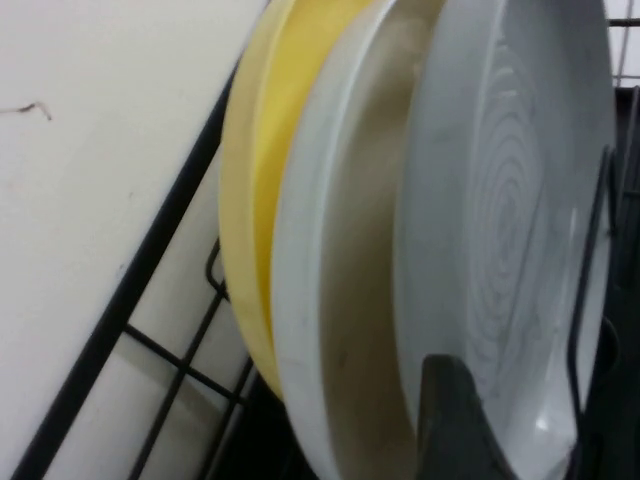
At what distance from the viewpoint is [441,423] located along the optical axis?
3.40 inches

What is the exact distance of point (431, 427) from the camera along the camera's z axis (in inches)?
3.37
